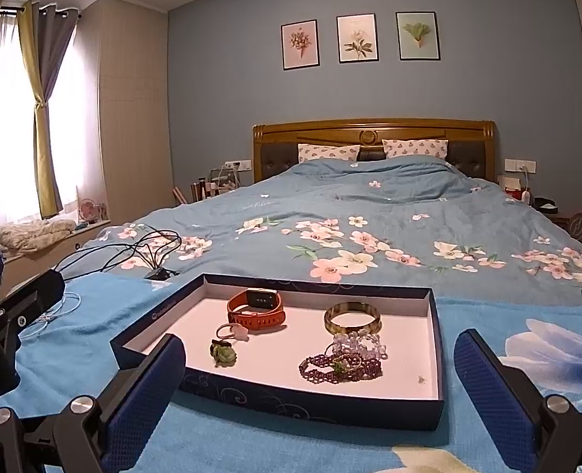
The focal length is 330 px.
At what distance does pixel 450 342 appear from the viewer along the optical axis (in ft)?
0.940

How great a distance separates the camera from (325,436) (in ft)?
0.665

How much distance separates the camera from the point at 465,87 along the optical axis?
1.918 m

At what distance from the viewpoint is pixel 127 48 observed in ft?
7.336

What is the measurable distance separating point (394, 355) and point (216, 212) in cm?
115.4

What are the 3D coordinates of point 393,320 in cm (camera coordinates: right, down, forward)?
(11.2, 9.3, 34.5)

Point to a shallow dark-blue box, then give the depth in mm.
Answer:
[316,401], 210 mm

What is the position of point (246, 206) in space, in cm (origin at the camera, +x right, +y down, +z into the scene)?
(-17.9, -11.9, 131.8)

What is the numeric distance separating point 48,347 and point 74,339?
0.124 ft

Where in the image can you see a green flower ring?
(223,352)

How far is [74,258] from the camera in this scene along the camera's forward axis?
0.932 m

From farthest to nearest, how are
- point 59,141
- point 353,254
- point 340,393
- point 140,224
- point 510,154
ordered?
point 59,141, point 510,154, point 140,224, point 353,254, point 340,393

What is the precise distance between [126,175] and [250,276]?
2304 millimetres

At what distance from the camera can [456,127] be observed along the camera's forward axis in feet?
6.454

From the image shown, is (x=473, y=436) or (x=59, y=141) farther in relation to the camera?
(x=59, y=141)

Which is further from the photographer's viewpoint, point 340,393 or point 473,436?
point 340,393

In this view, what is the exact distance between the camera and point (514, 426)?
59 millimetres

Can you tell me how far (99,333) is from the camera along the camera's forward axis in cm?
34.5

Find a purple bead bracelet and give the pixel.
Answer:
(341,367)

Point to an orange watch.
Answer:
(255, 309)

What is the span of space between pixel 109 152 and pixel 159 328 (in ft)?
8.004

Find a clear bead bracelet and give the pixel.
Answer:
[359,345]

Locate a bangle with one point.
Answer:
(352, 318)
